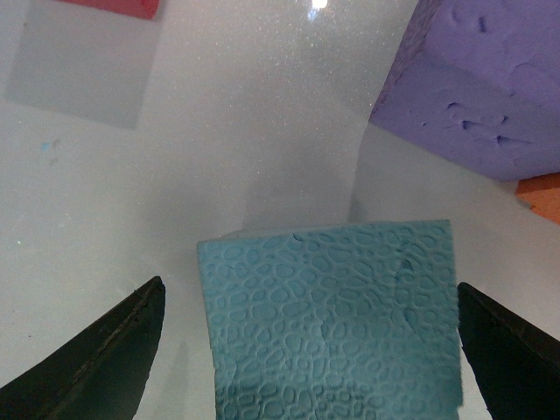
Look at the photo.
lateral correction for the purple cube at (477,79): Right.
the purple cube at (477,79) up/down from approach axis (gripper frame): Up: 6 cm.
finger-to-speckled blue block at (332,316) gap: 2 cm.
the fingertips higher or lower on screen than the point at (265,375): Higher.
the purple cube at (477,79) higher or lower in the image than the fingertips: Higher.
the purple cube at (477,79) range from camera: 8 cm.
